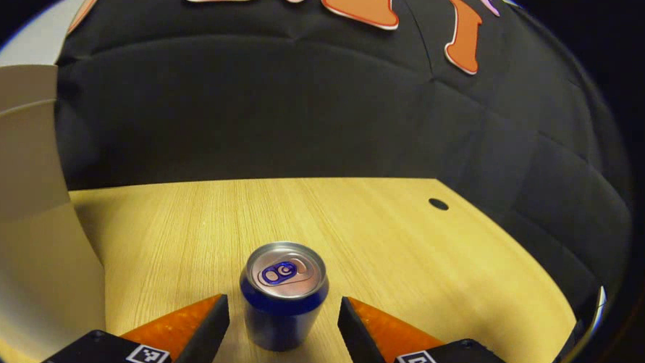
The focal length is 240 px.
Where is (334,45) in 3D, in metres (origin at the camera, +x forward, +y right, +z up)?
(0.350, 0.033, 0.279)

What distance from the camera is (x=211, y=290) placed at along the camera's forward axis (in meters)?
0.22

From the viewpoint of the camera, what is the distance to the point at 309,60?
354mm

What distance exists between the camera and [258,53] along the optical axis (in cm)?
31.7

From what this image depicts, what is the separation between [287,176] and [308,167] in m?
0.05

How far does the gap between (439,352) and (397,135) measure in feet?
1.72

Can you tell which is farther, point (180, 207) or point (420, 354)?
point (180, 207)

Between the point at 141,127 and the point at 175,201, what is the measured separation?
6.72 inches

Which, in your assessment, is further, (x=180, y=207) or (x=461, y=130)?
(x=461, y=130)

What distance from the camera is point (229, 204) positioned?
383 mm

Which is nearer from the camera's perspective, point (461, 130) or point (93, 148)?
point (93, 148)

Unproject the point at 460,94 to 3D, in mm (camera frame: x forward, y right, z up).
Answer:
(485, 366, 264)

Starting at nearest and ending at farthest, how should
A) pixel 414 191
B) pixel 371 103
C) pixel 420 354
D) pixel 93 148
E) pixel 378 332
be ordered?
pixel 420 354 → pixel 378 332 → pixel 93 148 → pixel 371 103 → pixel 414 191

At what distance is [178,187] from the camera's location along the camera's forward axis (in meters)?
0.40

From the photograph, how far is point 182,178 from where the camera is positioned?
1.299 ft

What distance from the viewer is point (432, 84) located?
1.486ft

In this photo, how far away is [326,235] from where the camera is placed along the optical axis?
13.97 inches

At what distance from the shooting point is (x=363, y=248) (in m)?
0.34

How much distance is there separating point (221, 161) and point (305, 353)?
1.277 ft

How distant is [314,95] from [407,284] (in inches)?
15.16

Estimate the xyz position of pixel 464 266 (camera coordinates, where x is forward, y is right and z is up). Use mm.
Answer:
(341, 270, -162)

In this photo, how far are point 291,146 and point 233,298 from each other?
13.13 inches

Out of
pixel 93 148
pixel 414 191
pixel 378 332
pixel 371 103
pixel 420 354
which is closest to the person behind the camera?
pixel 420 354
